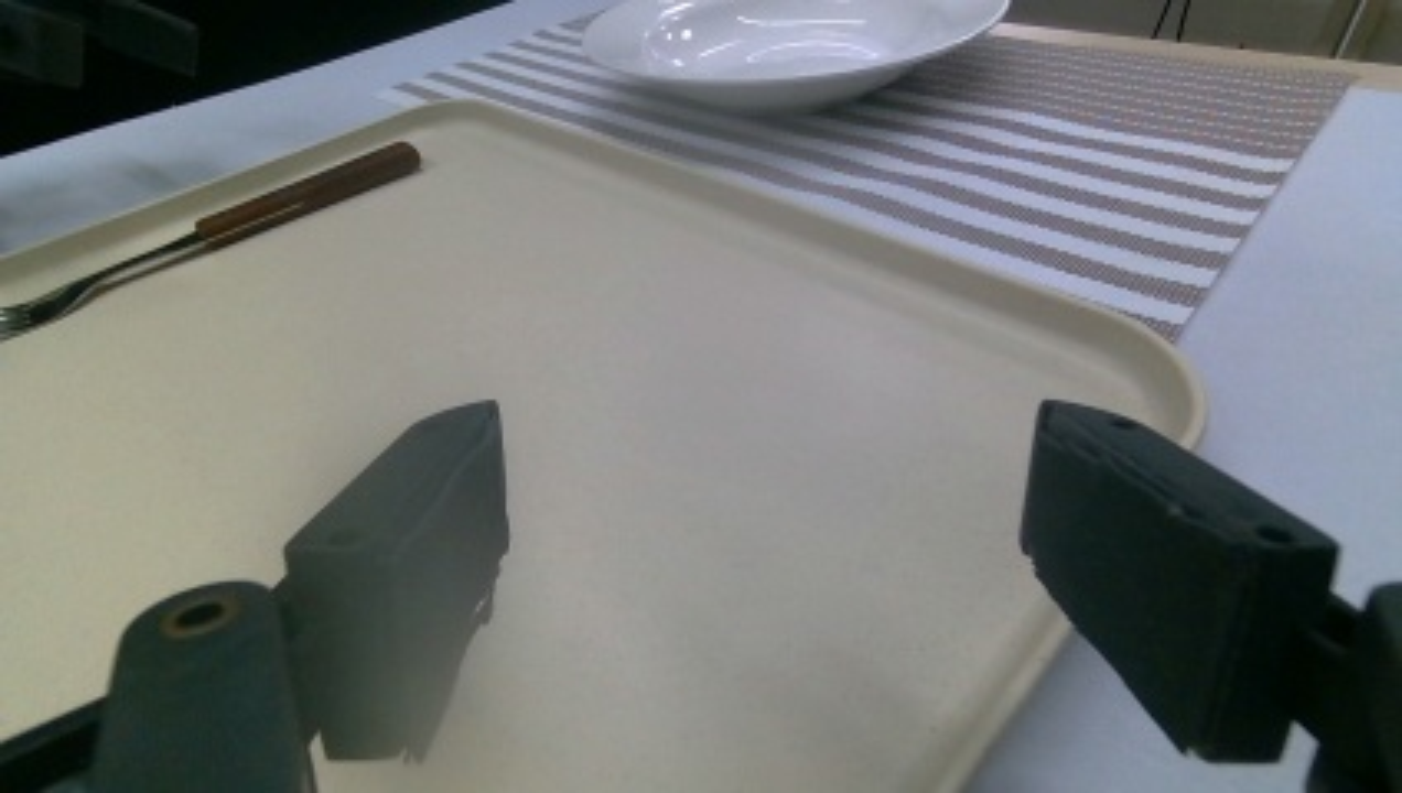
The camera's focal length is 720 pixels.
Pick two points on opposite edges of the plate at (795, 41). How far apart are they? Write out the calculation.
Actual size: about 16.0 cm
Edges: (586, 56), (934, 56)
Apparent size = 934 - 586 = 348 px
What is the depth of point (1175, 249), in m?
0.23
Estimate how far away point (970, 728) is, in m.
0.12
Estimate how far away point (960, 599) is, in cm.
14.2
